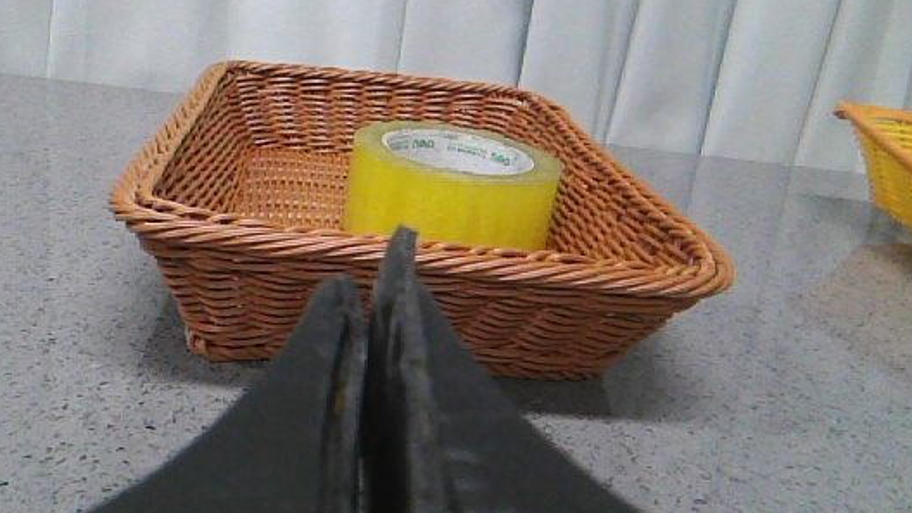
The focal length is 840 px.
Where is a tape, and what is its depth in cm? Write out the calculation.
Position in the image: (468, 187)
Endpoints: (349, 172), (555, 194)
Span in the image = √((555 - 349)² + (194 - 172)²) = 207 px
Actual span ≈ 10.5 cm
Depth = focal length · actual span / span in the image = 840 · 10.5 / 207 = 42.6 cm
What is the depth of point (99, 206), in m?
0.489
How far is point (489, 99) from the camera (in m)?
0.624
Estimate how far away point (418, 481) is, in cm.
7.2
